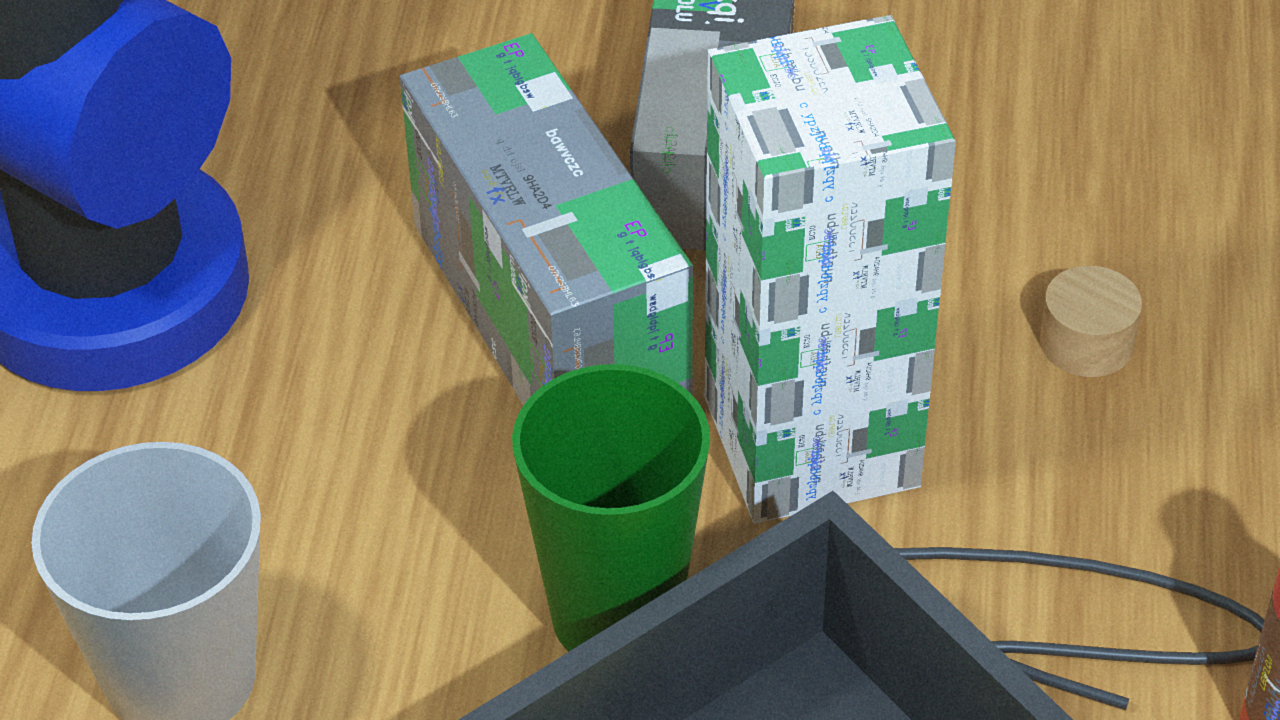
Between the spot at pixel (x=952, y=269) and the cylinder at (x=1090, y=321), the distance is 0.084 metres.
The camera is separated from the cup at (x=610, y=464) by 1.086 metres.
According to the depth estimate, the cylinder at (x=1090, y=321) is 1.182 metres from the camera.
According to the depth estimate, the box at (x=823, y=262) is 1.036 metres from the camera.
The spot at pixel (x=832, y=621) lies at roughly 1.090 metres from the camera.
